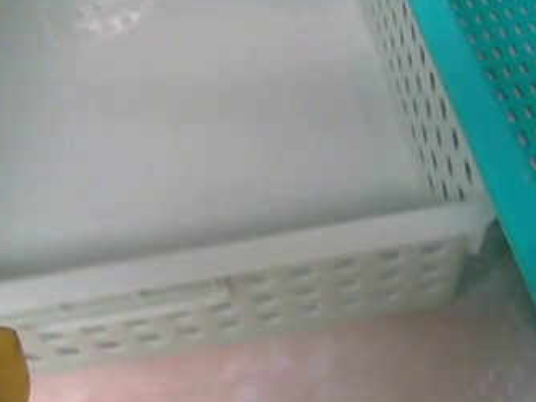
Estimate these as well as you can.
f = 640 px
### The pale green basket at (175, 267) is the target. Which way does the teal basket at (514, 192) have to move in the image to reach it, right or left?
left

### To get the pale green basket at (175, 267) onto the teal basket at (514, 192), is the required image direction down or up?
up

